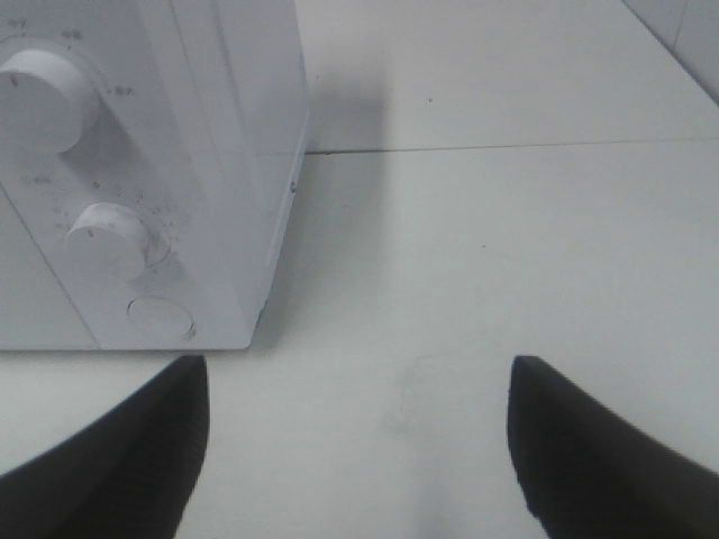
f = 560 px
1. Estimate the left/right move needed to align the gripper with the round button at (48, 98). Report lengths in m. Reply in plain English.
The lateral shift required before the jaws line up with the round button at (48, 98) is 0.113 meters to the left.
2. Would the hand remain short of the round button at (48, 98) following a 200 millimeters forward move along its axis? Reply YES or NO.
NO
